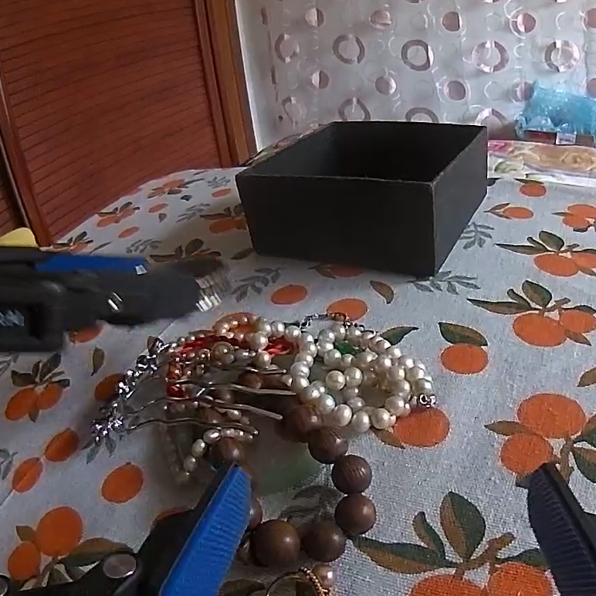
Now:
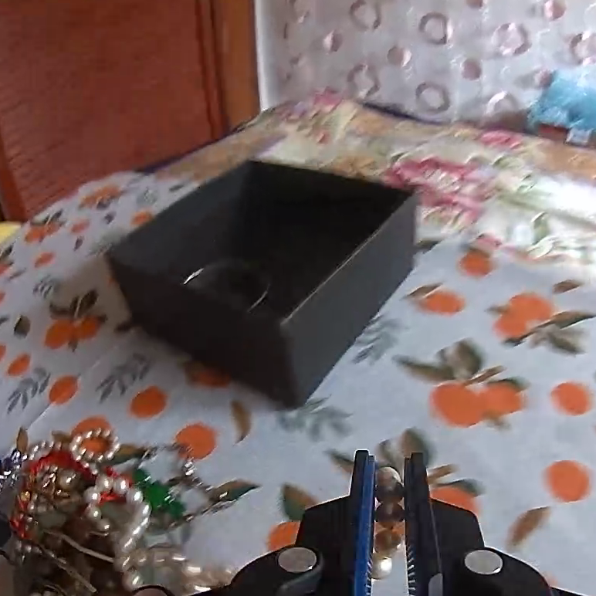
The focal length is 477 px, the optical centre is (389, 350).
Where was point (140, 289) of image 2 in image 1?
[276, 200]
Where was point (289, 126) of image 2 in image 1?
hidden
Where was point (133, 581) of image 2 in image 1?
[325, 401]
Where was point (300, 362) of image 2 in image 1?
[437, 232]
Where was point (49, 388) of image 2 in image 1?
hidden
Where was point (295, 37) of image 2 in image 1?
[283, 79]
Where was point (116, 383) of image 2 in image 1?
[250, 288]
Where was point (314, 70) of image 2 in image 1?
[305, 109]
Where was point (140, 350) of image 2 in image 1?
[264, 266]
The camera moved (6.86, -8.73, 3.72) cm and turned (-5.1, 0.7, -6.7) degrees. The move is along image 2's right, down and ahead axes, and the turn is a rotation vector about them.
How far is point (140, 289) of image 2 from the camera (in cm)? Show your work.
In image 1: (276, 200)
Lens distortion: too large to triangulate
Depth by eye ≈ 21.9 cm
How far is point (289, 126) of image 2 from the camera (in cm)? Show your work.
In image 1: hidden, so can't triangulate
Depth by eye ≈ 120.2 cm
